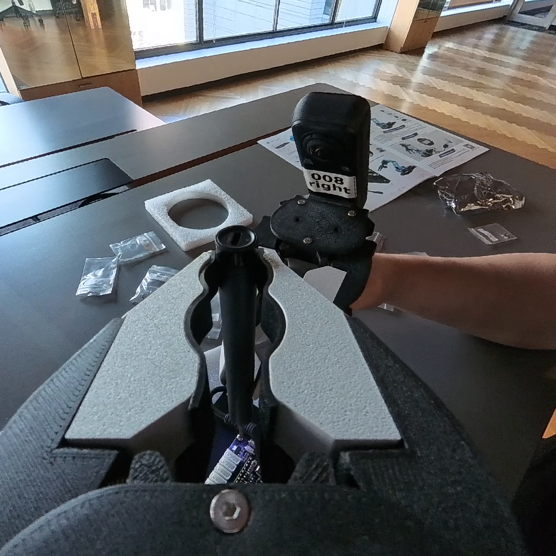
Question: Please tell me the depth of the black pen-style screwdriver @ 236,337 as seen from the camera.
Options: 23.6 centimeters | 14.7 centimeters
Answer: 14.7 centimeters

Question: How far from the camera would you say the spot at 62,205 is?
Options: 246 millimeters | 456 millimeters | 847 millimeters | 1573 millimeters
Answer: 456 millimeters

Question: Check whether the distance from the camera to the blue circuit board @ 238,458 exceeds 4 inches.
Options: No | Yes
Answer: Yes

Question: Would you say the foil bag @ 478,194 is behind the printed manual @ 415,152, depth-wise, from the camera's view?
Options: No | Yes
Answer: No

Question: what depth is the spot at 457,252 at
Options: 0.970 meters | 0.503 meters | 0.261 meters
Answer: 0.503 meters

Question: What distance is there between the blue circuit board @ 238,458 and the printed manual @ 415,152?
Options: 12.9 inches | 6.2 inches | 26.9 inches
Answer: 26.9 inches

